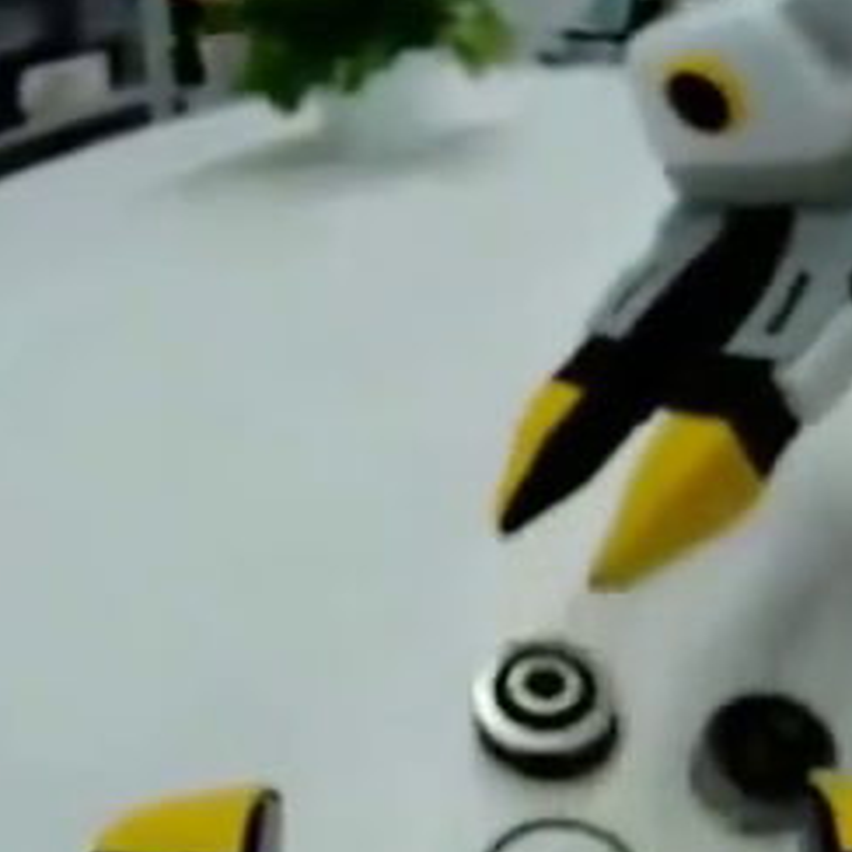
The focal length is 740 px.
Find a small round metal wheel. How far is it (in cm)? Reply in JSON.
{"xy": [546, 721], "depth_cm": 19.9}
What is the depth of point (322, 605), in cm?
25.6
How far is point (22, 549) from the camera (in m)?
0.27
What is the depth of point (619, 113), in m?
1.12
